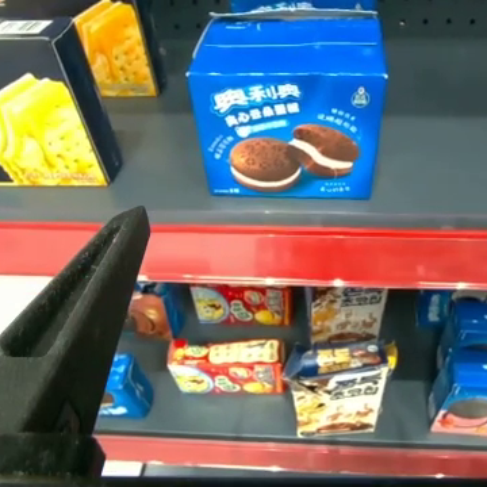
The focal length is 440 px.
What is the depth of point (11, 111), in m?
0.253
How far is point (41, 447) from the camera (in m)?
0.063
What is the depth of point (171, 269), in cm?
27.2
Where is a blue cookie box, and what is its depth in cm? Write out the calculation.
Location: (283, 75)
Edge pixels: (192, 106), (382, 106)
Span in the image = 382 − 192 = 190 px
True span ≈ 9.9 cm
Distance = focal length × true span / span in the image = 440 × 9.9 / 190 = 22.9 cm
